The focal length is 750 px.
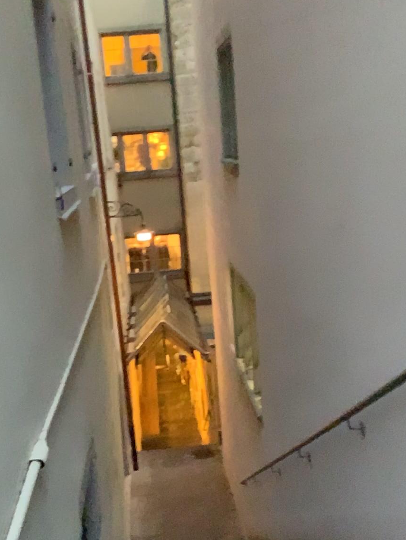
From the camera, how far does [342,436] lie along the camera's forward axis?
13.8 ft

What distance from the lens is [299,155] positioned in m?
4.47

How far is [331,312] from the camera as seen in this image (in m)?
4.19

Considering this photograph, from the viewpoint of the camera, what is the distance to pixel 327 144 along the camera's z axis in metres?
3.94

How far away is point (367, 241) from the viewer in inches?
136

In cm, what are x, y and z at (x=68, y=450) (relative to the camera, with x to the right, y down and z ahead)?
(-79, 106, 432)

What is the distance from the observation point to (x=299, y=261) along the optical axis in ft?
15.5

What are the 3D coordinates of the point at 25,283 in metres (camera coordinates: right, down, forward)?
(-0.89, 0.07, 3.73)

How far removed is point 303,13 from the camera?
4138mm

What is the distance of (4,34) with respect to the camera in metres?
3.76

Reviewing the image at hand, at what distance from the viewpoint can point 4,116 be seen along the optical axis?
139 inches
